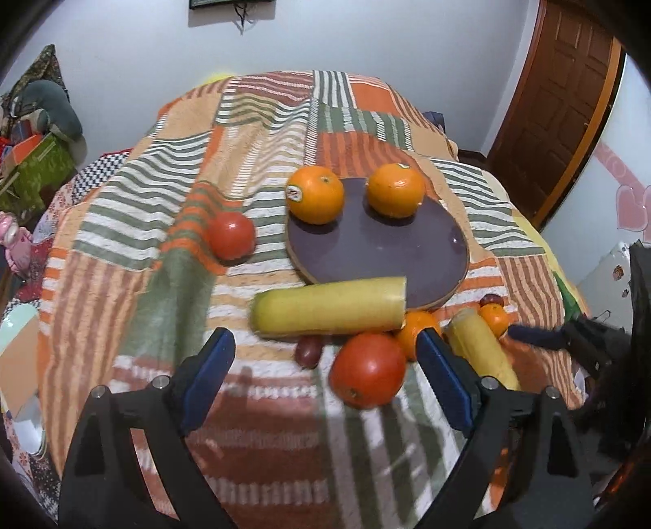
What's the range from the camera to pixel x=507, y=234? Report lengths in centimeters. 29.2 cm
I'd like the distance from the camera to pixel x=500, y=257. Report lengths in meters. 0.251 m
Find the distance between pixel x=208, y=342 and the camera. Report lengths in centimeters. 9.3 cm
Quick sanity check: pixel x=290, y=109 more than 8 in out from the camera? yes
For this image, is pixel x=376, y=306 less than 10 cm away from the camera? no
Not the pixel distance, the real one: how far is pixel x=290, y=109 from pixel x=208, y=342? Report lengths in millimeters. 485 mm
